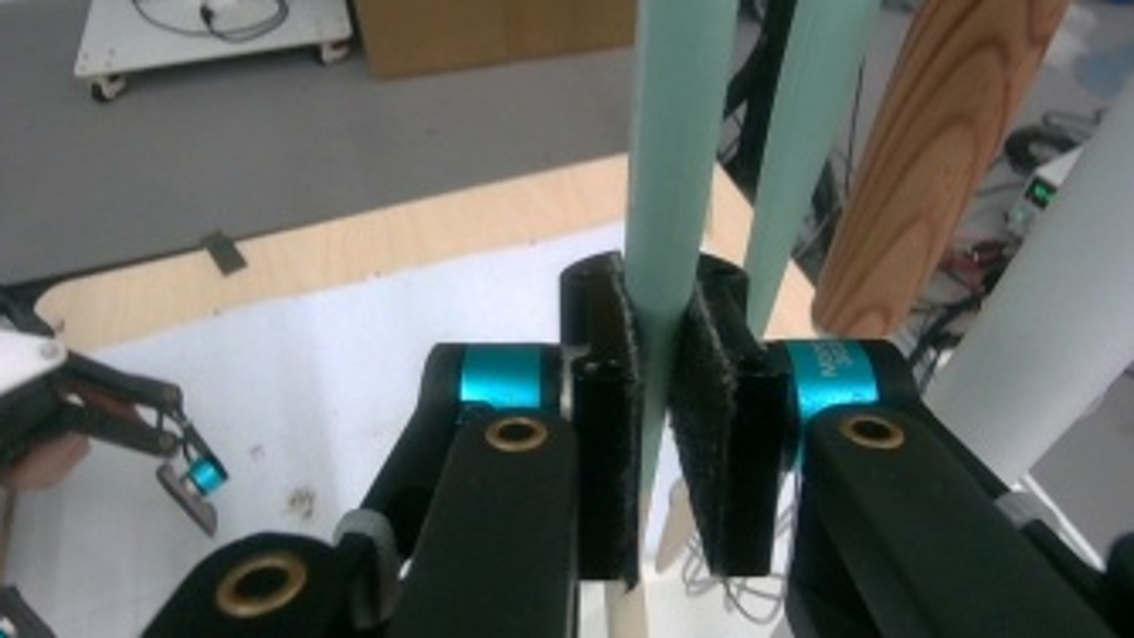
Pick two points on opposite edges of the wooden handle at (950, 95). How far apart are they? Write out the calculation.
Physical size ≈ 2.0 cm
Endpoints: (896, 69), (1009, 123)
Apparent size = sqrt((1009 - 896)^2 + (123 - 69)^2) = 125 px
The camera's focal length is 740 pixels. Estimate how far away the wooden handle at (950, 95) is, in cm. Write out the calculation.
Distance from the camera = focal length * physical size / apparent size = 740 * 2.0 / 125 = 11.8 cm
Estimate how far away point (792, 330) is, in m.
0.553
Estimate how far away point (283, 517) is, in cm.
44.7
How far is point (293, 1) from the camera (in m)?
1.998
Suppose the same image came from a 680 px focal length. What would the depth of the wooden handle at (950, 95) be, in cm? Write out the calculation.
Distance from the camera = focal length * physical size / apparent size = 680 * 2.0 / 125 = 10.9 cm
